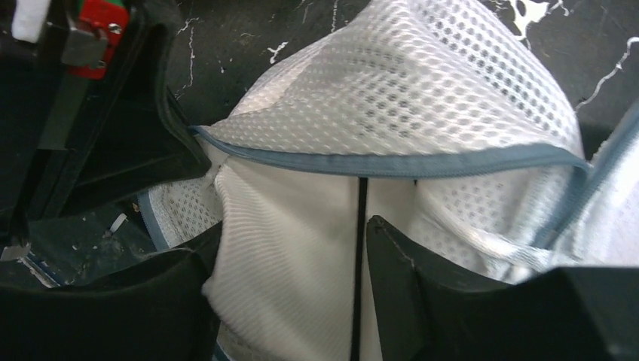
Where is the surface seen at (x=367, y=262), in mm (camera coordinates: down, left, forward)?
(39, -23, 162)

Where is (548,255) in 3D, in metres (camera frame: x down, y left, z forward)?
(0.029, -0.094, 0.133)

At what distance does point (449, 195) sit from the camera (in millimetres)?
130

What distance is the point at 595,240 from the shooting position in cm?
15.9

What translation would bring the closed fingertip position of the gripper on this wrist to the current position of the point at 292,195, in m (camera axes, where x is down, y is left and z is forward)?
(-0.012, 0.005, 0.006)

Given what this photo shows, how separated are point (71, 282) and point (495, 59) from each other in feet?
0.883

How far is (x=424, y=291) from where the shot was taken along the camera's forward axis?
0.071 meters

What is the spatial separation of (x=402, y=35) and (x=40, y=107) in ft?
0.354

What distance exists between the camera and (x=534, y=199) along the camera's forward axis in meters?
0.124

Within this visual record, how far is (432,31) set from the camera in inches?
4.69

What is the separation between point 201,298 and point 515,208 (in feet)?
0.387

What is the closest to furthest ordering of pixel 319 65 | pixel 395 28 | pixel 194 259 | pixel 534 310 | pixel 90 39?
pixel 534 310 → pixel 90 39 → pixel 194 259 → pixel 395 28 → pixel 319 65

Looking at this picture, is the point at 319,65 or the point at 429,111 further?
the point at 319,65

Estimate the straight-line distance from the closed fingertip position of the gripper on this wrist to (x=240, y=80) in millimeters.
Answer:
107

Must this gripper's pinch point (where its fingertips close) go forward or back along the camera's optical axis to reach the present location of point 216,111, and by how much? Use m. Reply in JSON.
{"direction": "forward", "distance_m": 0.054}

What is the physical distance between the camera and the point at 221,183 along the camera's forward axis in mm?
146

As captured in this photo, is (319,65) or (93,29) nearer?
(93,29)

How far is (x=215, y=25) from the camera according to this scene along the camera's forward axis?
0.668ft

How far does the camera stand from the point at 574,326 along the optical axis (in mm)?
34

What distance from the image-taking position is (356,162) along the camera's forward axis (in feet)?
0.365

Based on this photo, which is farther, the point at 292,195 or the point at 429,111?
the point at 292,195

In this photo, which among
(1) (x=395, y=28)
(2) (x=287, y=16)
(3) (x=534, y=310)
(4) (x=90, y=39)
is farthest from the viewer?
(2) (x=287, y=16)

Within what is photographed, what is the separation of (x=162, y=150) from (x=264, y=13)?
0.369 ft

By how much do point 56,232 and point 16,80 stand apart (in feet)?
0.626

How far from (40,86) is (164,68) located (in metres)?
0.031

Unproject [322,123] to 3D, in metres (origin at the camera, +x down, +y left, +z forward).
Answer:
(-0.022, -0.001, 0.117)

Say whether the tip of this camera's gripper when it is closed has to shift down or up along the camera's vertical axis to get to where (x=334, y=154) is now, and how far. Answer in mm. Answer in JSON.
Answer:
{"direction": "up", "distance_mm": 28}
